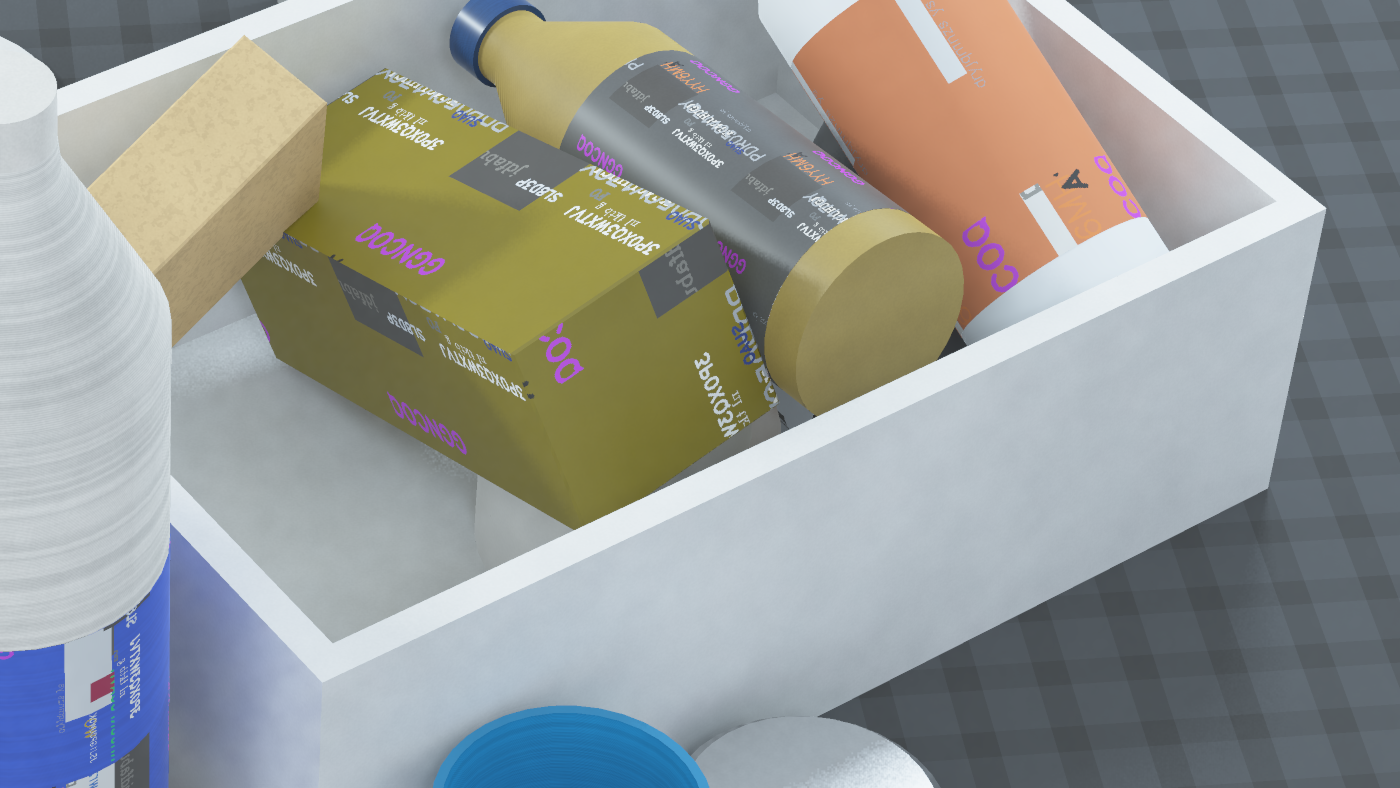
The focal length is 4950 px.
Q: Any idea how far the bottle seen at [744, 170] is from the point at [306, 152]? Reply in plain English.
A: Around 0.13 meters.
Q: Is distance camera to the point at [333, 179] smaller than 0.7 meters? (yes/no)
A: No
Q: camera to the bottle seen at [744, 170] distance pls
Reply in plain English.
A: 1.50 meters.
Q: What's the range from the camera to the box seen at [218, 179]? Reply in plain English.
A: Approximately 1.47 meters.
Q: Estimate how far from the lens the point at [517, 34] is. Reply in plain English.
A: Close to 1.59 meters.
